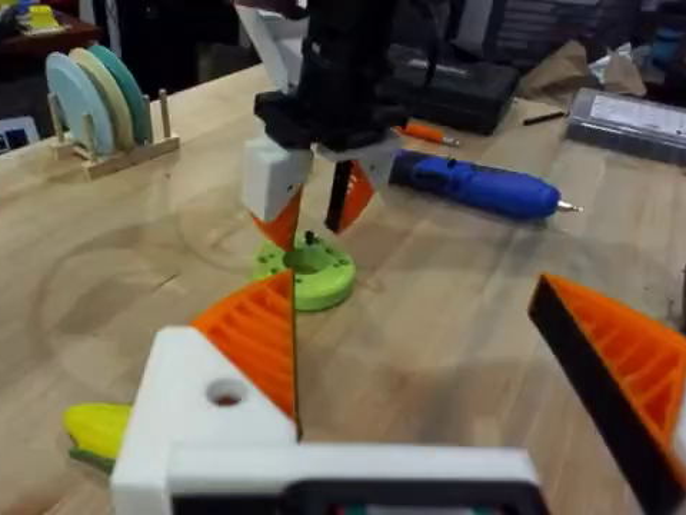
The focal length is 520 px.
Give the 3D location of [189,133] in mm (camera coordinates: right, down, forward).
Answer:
(-206, -166, 683)

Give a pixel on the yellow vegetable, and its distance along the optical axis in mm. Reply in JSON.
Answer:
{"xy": [99, 427], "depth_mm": 288}

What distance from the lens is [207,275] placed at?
0.45 m

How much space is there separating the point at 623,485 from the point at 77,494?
0.33m

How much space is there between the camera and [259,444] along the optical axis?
0.10 meters

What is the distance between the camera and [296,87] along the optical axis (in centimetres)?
37.0

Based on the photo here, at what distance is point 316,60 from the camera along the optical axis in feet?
1.11

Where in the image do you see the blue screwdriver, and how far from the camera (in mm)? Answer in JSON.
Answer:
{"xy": [469, 186], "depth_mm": 580}

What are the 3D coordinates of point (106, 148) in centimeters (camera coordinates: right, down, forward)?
(-26.3, -12.2, 55.9)

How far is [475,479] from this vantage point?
0.331 ft

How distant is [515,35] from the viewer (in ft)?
5.36

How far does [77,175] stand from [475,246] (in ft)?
1.44

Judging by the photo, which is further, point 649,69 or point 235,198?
point 649,69

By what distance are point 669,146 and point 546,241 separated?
1.074 ft

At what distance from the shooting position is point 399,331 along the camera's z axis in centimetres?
42.3

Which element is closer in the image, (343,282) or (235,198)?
(343,282)

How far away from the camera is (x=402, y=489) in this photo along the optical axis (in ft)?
0.34

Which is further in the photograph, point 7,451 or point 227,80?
point 227,80

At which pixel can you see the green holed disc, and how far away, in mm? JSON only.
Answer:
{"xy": [306, 275], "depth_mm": 434}

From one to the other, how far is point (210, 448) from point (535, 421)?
1.043 ft
